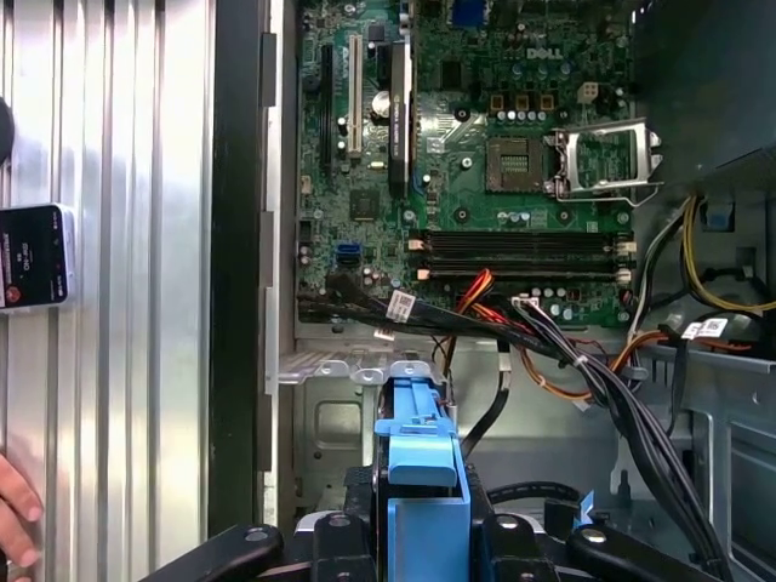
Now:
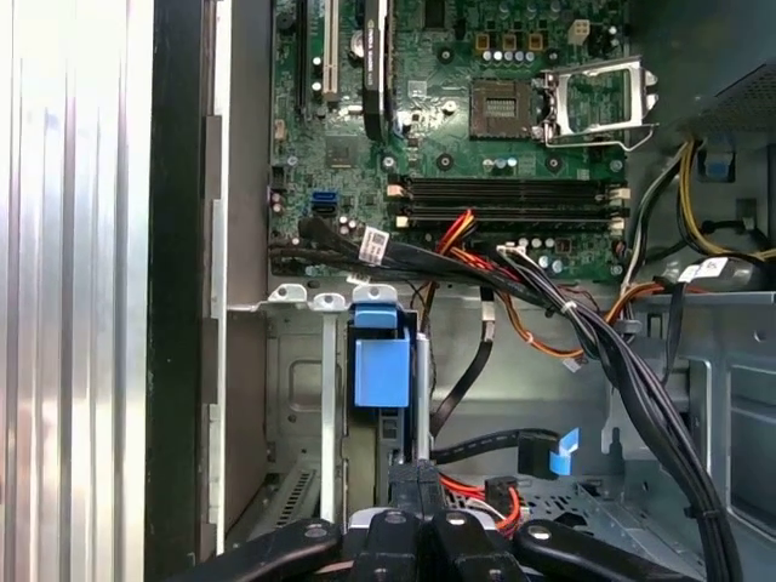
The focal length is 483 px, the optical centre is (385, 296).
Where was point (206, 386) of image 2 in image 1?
[261, 455]
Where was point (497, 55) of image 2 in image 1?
[511, 114]
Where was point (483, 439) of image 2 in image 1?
[504, 489]
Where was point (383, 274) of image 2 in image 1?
[408, 330]
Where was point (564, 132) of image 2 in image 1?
[574, 188]
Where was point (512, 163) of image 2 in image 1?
[525, 216]
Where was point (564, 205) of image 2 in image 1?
[574, 256]
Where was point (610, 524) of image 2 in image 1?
hidden
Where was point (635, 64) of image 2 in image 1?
[641, 126]
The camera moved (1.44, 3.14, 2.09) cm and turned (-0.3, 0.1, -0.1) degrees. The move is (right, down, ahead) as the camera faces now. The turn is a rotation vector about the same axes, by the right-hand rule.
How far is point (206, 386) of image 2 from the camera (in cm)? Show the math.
Same point in image 1: (261, 455)
Lens distortion: small
Corrected for the turn = (261, 455) rotated by (0.3, -0.1, 0.1) degrees = (260, 452)
Parallax in y = 452 − 386 = 66 px
Pixels from centre = 452 − 296 = 156 px
Depth = (focal length × move down − pixels from centre × move ahead) ÷ parallax = (483 × 3.14 − 156 × 2.09) ÷ 66 = (1516.62 − 326.04) ÷ 66 = 1190.58 ÷ 66 = 18.0 cm
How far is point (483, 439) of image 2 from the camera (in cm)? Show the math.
Same point in image 1: (504, 489)
Lens distortion: small
Corrected for the turn = (504, 489) rotated by (0.3, -0.1, 0.1) degrees = (503, 486)
Parallax in y = 486 − 439 = 47 px
Pixels from centre = 486 − 296 = 190 px
Depth = (focal length × move down − pixels from centre × move ahead) ÷ parallax = (483 × 3.14 − 190 × 2.09) ÷ 47 = (1516.62 − 397.1) ÷ 47 = 1119.52 ÷ 47 = 23.8 cm
